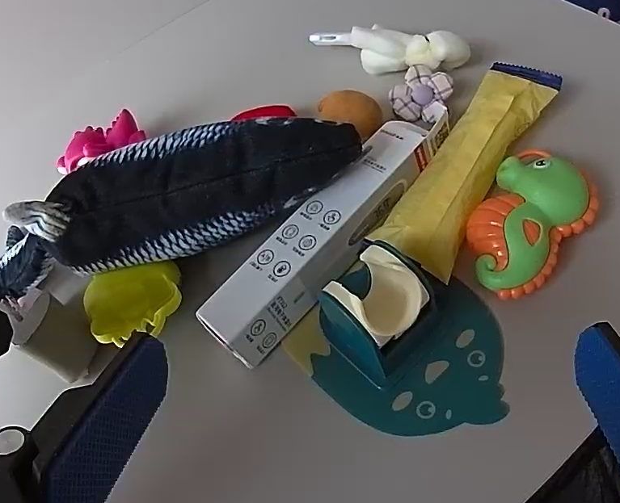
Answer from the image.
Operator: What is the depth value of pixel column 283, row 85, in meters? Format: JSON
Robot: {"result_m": 0.339}
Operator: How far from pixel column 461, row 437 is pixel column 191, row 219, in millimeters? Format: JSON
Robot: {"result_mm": 148}
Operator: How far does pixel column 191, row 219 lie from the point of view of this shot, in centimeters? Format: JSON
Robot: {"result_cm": 21.7}
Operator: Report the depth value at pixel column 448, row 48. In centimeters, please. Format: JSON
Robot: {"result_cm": 27.2}
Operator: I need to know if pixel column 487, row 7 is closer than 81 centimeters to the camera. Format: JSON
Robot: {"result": true}
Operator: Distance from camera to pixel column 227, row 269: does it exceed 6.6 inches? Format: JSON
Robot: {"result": true}
